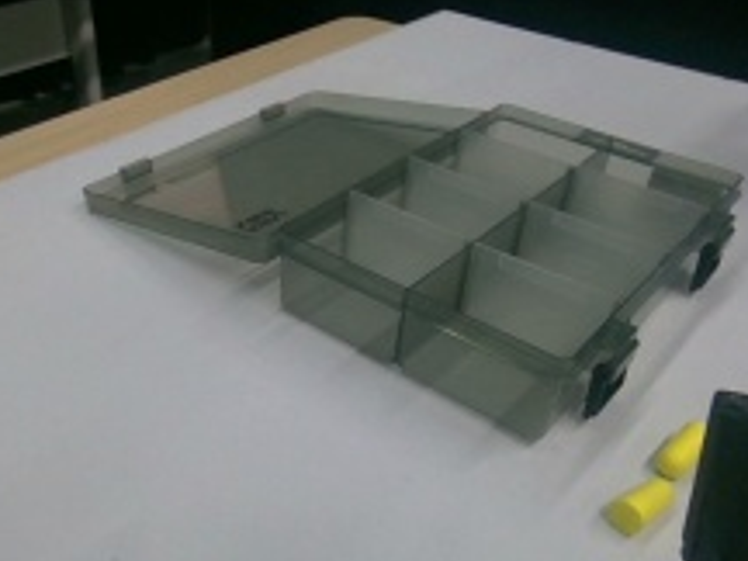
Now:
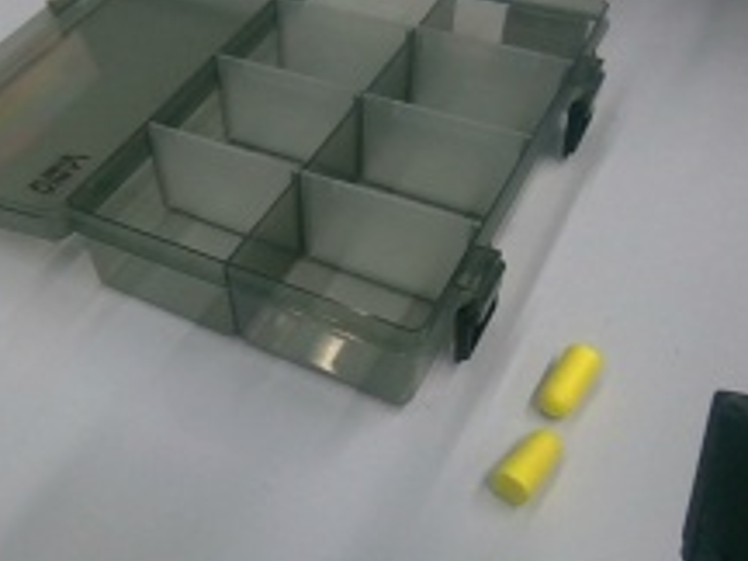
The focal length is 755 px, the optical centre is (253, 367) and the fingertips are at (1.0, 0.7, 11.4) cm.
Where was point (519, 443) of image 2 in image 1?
[637, 487]
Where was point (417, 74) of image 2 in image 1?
[571, 201]
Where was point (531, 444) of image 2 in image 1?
[649, 487]
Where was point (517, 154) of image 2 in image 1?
[656, 264]
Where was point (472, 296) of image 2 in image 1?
[609, 357]
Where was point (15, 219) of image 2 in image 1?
[227, 241]
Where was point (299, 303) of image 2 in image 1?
[466, 328]
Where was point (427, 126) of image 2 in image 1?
[579, 234]
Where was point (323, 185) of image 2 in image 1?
[491, 255]
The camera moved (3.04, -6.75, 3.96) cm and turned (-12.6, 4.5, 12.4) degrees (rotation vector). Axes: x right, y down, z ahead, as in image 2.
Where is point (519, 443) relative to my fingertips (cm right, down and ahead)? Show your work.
Match in image 1: (637, 487)
Lens distortion: small
Corrected for the turn = (637, 487) rotated by (12.6, -4.5, -12.4) degrees = (564, 244)
Shift in y = 244 - 443 = -199 px
Pixels from centre = 244 - 367 = -123 px
Depth = (focal length * move down - pixels from centre * move ahead) / shift = (755 * (-6.75) - (-123) * 3.96) / (-199) = (-5096.25 - (-487.08)) / (-199) = -4609.17 / (-199) = 23.2 cm
Right of the camera = (x - centre x) * depth / focal length = (519 - 253) * 23.2 / 755 = 8.2 cm
Down from the camera = (y - centre y) * depth / focal length = (443 - 367) * 23.2 / 755 = 2.3 cm
From the fingertips = (right, down, depth) - fingertips = (8.2, 2.3, 23.2) - (1.0, 0.7, 11.4) = (7.2, 1.6, 11.8) cm
Would closing now pinch that exact spot? no
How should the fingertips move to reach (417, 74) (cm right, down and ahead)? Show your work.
Match in image 1: (571, 201)
Lens distortion: small
Corrected for the turn = (571, 201) rotated by (12.6, -4.5, -12.4) degrees = (464, -40)
Shift in y = -40 - 74 = -114 px
Pixels from centre = -40 - 367 = -407 px
Depth = (focal length * move down - pixels from centre * move ahead) / shift = (755 * (-6.75) - (-407) * 3.96) / (-114) = (-5096.25 - (-1611.72)) / (-114) = -3484.53 / (-114) = 30.6 cm
Right of the camera = (x - centre x) * depth / focal length = (417 - 253) * 30.6 / 755 = 6.6 cm
Down from the camera = (y - centre y) * depth / focal length = (74 - 367) * 30.6 / 755 = -11.9 cm
From the fingertips = (right, down, depth) - fingertips = (6.6, -11.9, 30.6) - (1.0, 0.7, 11.4) = (5.6, -12.6, 19.2) cm
Would closing now pinch that exact spot? no
